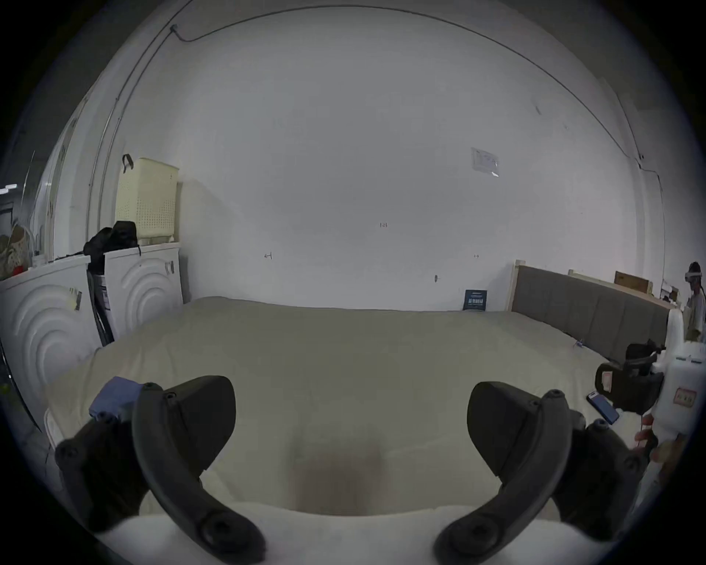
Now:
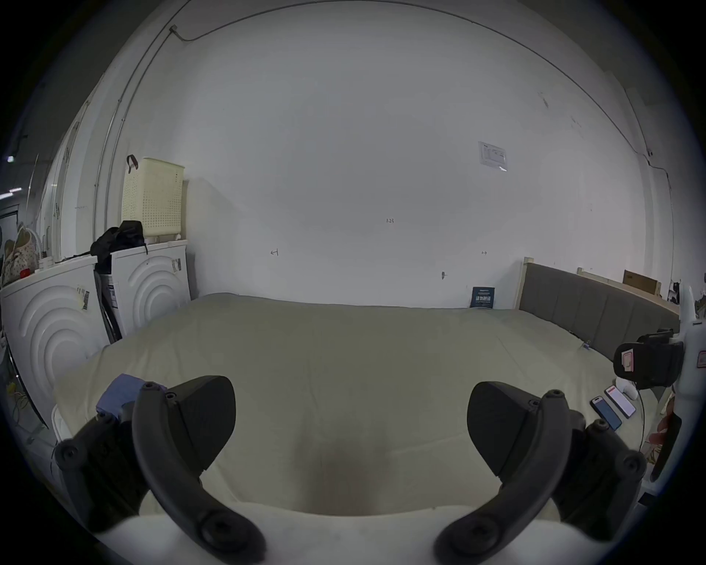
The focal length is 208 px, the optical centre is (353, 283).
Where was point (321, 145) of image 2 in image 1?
[316, 149]
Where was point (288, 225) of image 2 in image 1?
[282, 229]
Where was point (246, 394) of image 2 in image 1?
[240, 396]
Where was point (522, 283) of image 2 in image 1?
[514, 285]
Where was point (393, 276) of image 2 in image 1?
[386, 279]
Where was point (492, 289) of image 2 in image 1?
[484, 292]
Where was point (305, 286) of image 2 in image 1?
[298, 290]
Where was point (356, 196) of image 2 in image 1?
[350, 200]
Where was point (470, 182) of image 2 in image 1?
[462, 187]
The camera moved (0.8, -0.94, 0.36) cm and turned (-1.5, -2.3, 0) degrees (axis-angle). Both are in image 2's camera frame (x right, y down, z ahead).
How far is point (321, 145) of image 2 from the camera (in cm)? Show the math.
Match in image 1: (316, 149)
Lens distortion: too large to triangulate
Depth by eye ≈ 98.7 cm
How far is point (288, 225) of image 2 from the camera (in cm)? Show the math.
Match in image 1: (282, 229)
Lens distortion: small
Corrected for the turn = (282, 229) rotated by (1.5, 2.3, 0) degrees = (291, 224)
Parallax in x = 291 - 288 = 3 px, too small to triangulate
Depth by eye ≈ 109.5 cm
